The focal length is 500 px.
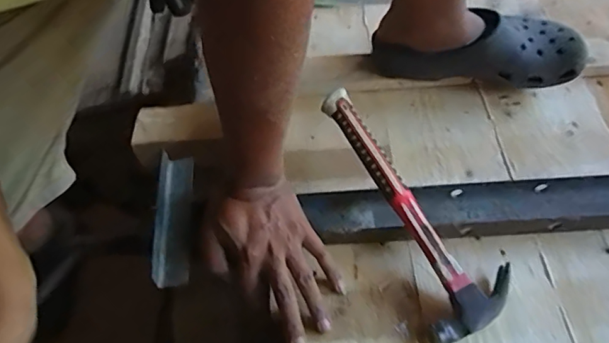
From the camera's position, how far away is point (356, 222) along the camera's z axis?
0.553 m

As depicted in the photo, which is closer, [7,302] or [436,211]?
[7,302]

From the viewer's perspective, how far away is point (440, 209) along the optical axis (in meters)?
0.549

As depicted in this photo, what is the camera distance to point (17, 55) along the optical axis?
0.432 m

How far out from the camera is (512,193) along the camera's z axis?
0.560 m

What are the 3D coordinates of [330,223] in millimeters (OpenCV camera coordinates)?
(28, 57, 557)

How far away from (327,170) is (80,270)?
2.069ft

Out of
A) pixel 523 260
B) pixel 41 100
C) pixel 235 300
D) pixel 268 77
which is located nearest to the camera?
pixel 268 77

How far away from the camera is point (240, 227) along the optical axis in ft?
1.563

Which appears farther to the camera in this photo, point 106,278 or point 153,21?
point 153,21

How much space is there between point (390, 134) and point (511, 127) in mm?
151

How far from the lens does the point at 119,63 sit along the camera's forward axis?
43.24 inches

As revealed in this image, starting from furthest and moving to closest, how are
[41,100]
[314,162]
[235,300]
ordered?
1. [235,300]
2. [314,162]
3. [41,100]

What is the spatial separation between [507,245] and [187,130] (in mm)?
506

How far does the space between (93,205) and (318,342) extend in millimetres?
773

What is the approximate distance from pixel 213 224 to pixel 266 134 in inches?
4.80

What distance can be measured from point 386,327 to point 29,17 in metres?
0.430

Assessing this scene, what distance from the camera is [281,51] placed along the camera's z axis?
31.6 cm

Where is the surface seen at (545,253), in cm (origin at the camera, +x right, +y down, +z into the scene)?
(24.8, 8.4, 53.0)

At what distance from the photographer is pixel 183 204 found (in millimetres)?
539

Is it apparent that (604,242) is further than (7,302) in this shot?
Yes

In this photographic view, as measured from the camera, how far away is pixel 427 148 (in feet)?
2.031

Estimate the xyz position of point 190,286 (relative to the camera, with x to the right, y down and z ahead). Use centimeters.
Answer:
(-16.4, 16.4, 71.1)
